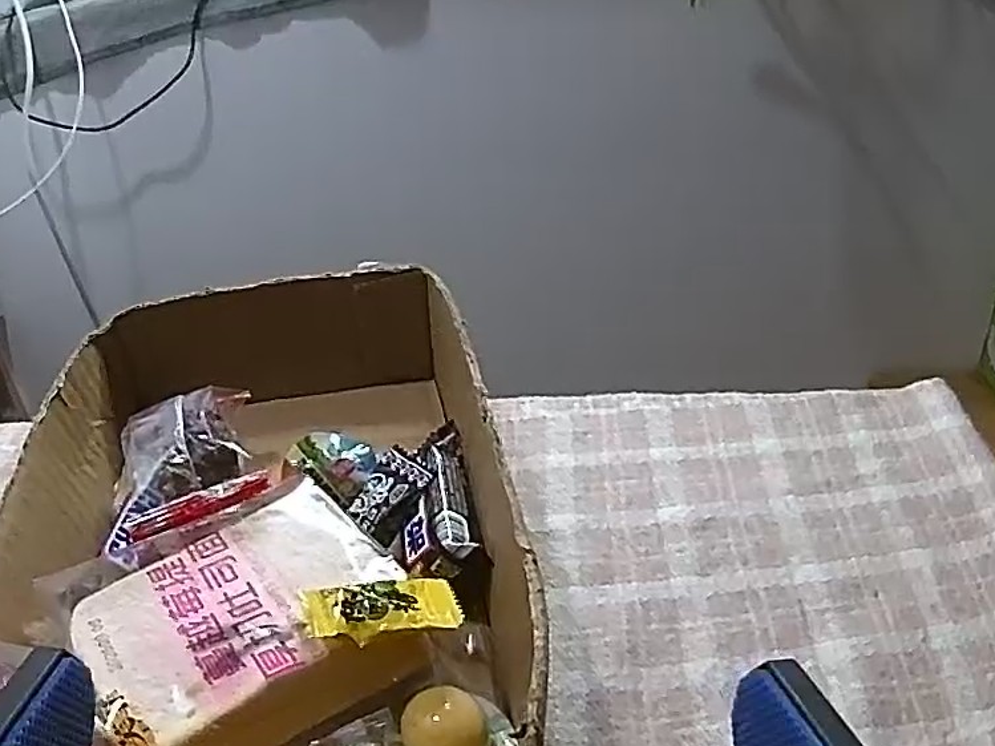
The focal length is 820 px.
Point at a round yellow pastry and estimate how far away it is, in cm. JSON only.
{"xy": [443, 724], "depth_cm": 22.1}
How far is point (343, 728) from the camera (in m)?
0.234
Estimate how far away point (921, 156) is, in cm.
62.3
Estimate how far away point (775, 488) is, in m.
0.313
